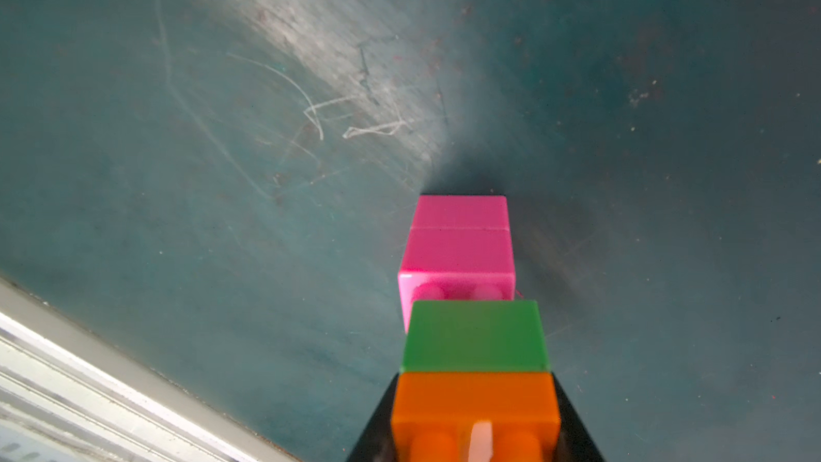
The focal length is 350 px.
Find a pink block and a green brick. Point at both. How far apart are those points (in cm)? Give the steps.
Pink block: pixel (458, 264), depth ≈ 9.6 cm
Green brick: pixel (465, 336), depth ≈ 7.9 cm
Gap in the image plane ≈ 1.2 cm
Depth gap = 9.6 - 7.9 = 1.7 cm
Straight-line distance = √(gap in the image plane² + depth gap²) = √(1.2² + 1.7²) = 2.1 cm
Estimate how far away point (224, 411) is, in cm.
19.7
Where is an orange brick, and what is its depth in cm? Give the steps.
Pixel: (448, 402)
Opposite edges: (394, 442), (555, 442)
Size in the image = 555 - 394 = 161 px
True size ≈ 3.1 cm
Depth = focal length × true size / size in the image = 350 × 3.1 / 161 = 6.7 cm
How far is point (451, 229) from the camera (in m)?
0.11
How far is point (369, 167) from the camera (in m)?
0.12
